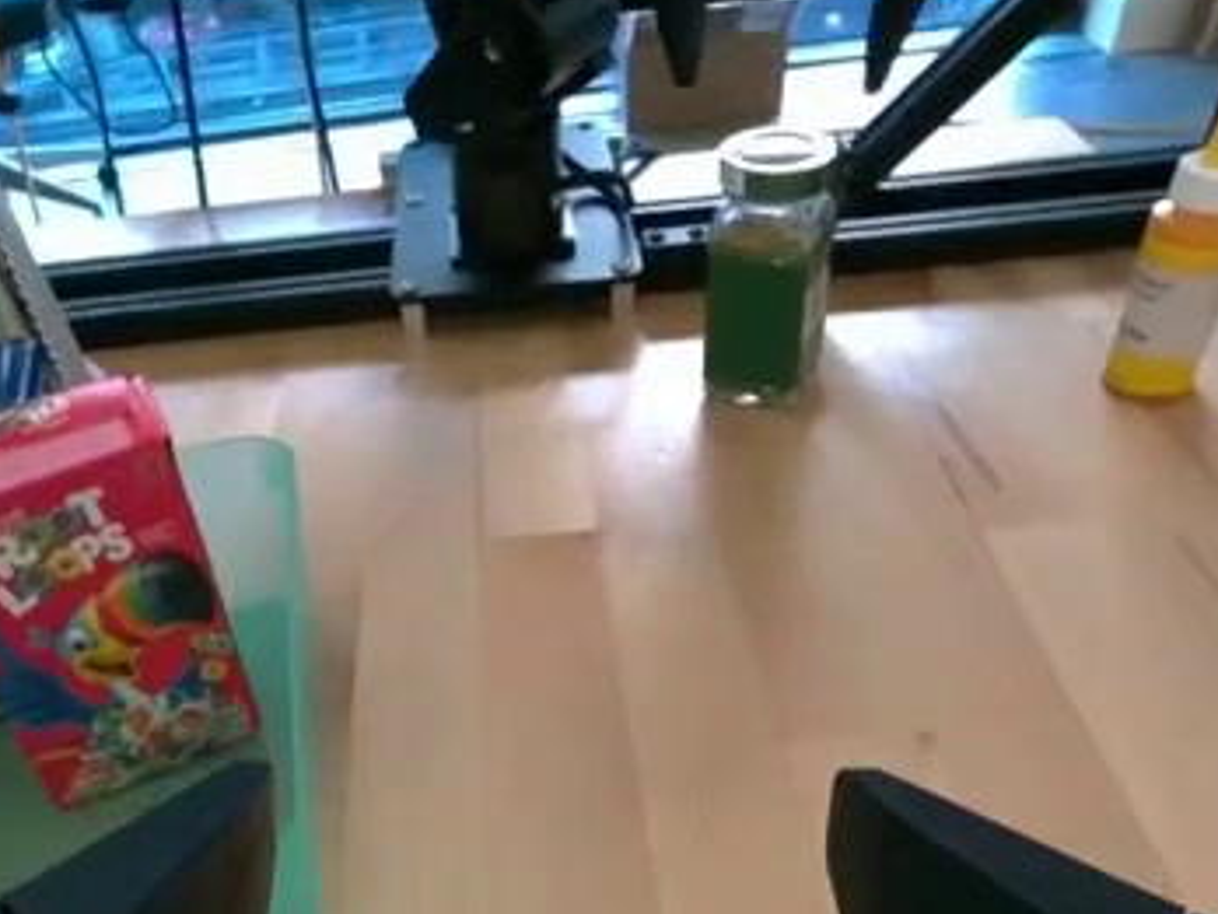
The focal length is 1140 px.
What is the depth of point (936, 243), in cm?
57.7
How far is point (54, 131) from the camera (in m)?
2.89
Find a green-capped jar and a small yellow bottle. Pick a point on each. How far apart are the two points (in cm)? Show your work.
Green-capped jar: at (778, 204), depth ~ 44.9 cm
Small yellow bottle: at (1198, 218), depth ~ 42.7 cm
Offset in the image plane ~ 15.5 cm
Depth offset = 44.9 - 42.7 = 2.2 cm
Total distance = sqrt(offset in the image plane**2 + depth offset**2) = sqrt(15.5**2 + 2.2**2) = 15.7 cm
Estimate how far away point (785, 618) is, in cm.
40.5
